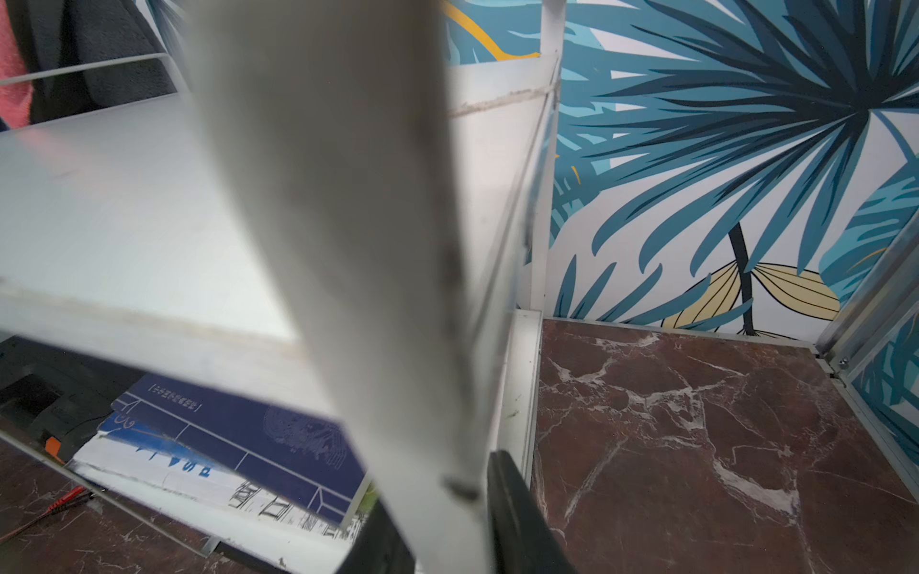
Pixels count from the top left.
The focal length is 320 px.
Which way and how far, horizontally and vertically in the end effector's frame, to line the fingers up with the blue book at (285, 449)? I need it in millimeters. left by 91, down by 66
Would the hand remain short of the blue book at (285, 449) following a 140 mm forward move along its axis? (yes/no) No
